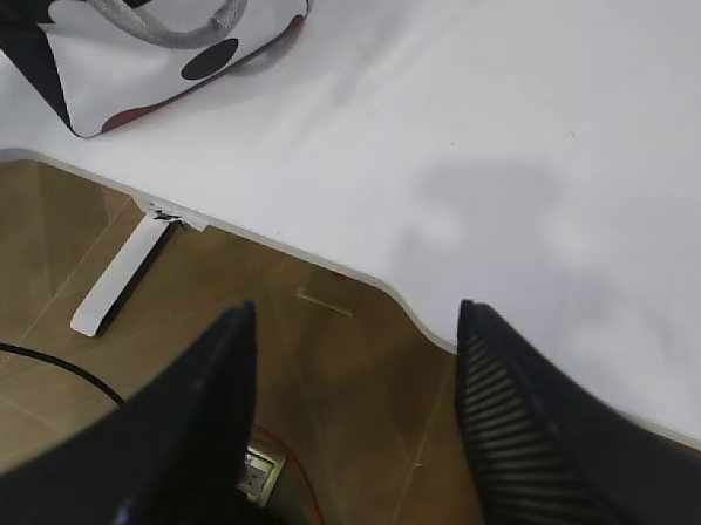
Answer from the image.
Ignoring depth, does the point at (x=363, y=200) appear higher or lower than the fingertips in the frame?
higher
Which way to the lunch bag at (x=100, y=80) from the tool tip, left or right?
left
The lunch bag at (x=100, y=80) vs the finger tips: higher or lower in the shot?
higher
